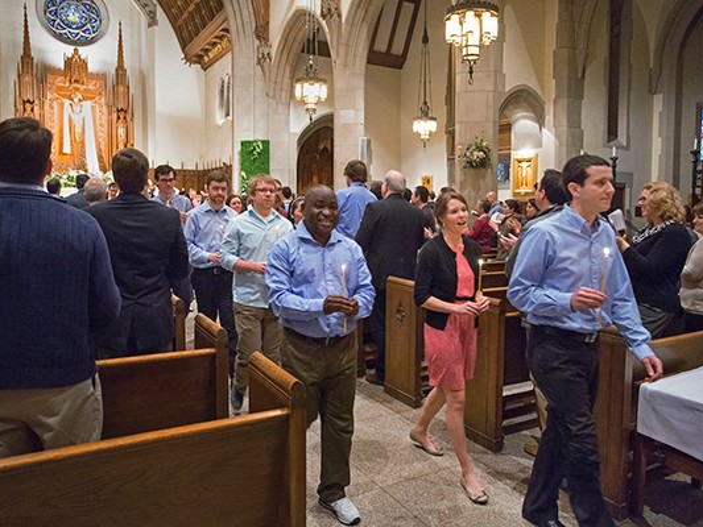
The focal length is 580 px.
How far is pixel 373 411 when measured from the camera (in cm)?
438

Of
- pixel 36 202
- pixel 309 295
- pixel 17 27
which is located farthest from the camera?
pixel 17 27

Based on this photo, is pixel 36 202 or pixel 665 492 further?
pixel 665 492

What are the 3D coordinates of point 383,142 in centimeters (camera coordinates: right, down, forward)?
(88, -336, 1619)

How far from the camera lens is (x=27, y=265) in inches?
67.0

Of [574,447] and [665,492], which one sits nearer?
[574,447]

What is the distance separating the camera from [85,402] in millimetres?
1866

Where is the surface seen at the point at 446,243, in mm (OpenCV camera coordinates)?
(535, -115, 3288)

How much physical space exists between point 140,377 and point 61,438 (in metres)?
0.64

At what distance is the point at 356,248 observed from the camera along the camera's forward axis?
295 cm

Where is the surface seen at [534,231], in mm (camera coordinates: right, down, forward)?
(808, -143, 2577)

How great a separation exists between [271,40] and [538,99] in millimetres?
6963

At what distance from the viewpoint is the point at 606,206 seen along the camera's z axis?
98.1 inches

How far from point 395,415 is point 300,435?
2.56 metres

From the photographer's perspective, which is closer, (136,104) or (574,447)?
(574,447)

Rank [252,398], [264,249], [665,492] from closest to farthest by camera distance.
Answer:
[252,398] → [665,492] → [264,249]

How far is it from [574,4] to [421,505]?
425 inches

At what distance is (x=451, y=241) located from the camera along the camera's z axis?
3.31m

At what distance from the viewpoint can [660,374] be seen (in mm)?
2648

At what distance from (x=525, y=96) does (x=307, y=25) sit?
493 cm

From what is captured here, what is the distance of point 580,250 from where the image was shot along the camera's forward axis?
2548 millimetres

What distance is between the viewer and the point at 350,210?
551 cm

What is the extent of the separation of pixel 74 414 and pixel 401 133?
50.3 feet
